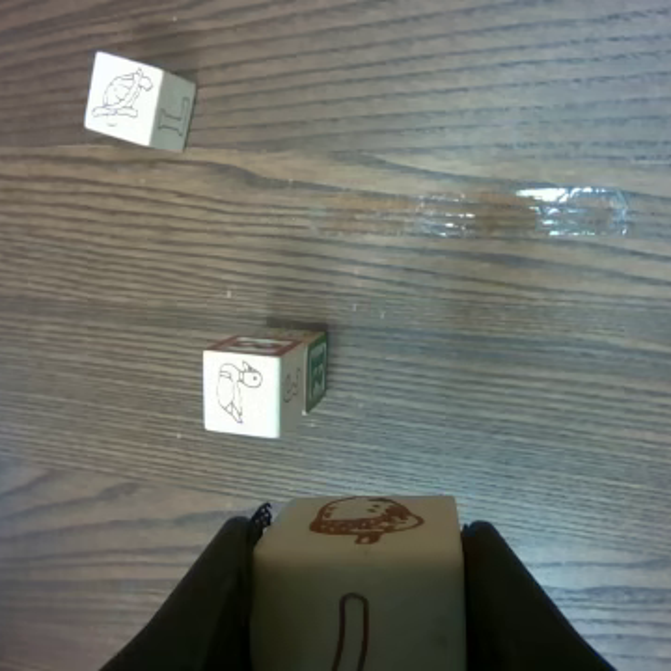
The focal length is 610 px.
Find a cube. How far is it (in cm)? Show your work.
Location: (358, 560)
Edges: (254, 583), (463, 583)
Span in pixels = 463 - 254 = 209 px
Real span ~ 2.6 cm
Depth = focal length * real span / span in pixels = 610 * 2.6 / 209 = 7.6 cm
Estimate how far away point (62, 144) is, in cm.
28.1
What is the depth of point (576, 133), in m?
0.236
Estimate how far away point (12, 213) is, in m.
0.293
